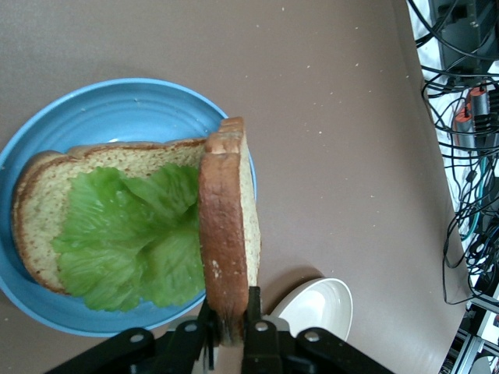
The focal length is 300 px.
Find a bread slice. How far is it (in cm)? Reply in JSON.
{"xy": [229, 230], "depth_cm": 11.9}
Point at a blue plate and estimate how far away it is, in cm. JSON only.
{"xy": [129, 109], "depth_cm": 22.1}
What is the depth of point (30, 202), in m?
0.185
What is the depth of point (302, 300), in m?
0.418
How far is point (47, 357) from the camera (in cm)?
23.5
